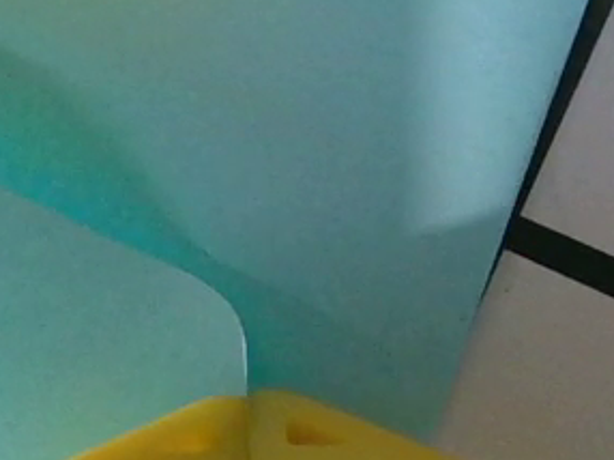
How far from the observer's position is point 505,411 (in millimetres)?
96

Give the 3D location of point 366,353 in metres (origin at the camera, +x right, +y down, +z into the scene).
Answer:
(0.006, 0.014, 0.099)

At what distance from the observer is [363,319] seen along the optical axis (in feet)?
0.323

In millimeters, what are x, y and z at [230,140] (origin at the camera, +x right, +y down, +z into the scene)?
(-9, -11, 101)

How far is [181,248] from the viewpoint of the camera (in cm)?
10.3

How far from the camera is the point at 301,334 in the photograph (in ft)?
0.328

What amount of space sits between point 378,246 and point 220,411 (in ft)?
0.084

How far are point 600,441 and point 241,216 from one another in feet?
0.148

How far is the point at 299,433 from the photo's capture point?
3.34 inches

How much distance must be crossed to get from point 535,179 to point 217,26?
41 mm

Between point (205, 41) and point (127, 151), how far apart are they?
17 mm

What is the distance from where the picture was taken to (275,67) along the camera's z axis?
0.100 meters

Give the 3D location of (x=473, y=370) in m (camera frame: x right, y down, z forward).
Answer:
(0.018, 0.015, 0.097)

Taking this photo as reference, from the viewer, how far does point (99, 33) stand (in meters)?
0.105

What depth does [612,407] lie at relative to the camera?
0.307 feet

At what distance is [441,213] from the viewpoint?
3.79 inches

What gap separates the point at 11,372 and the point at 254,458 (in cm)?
4.3
